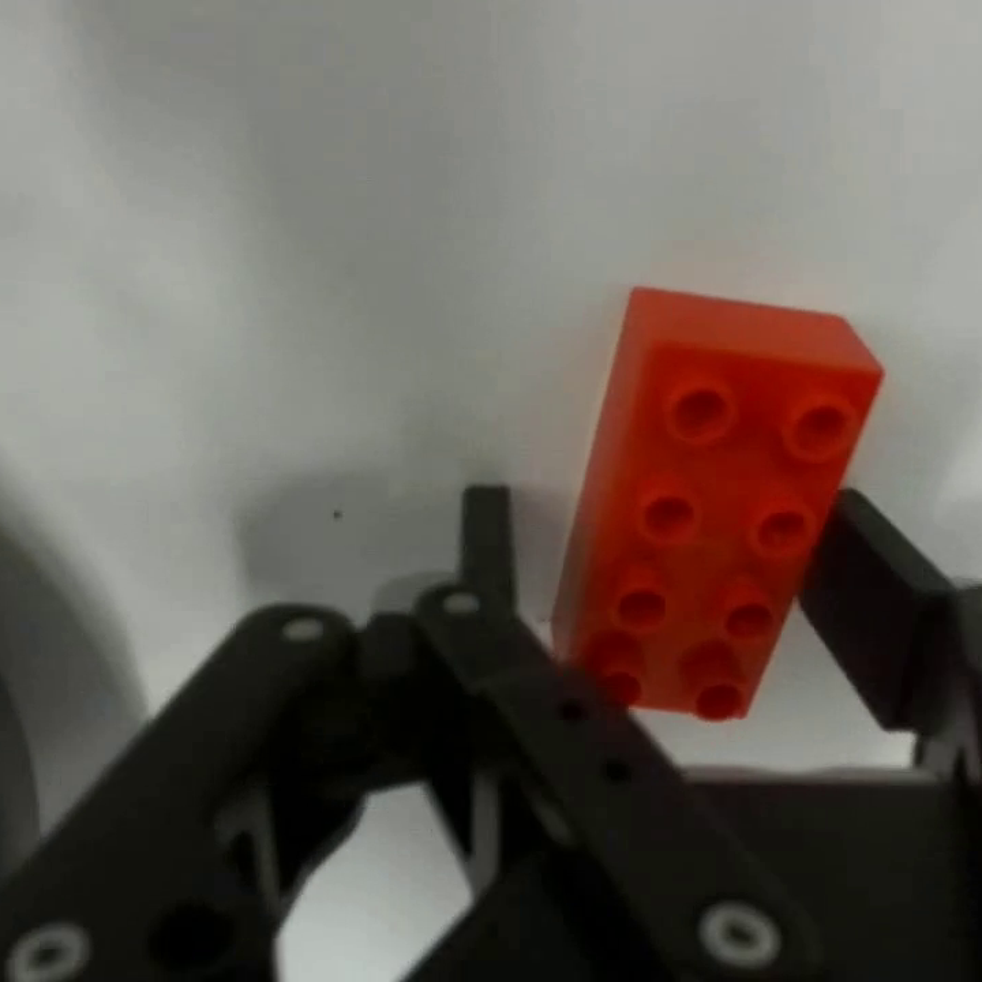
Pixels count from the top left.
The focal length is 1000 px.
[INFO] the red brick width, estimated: 3.4 cm
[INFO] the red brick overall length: 6.5 cm
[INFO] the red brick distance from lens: 13.7 cm
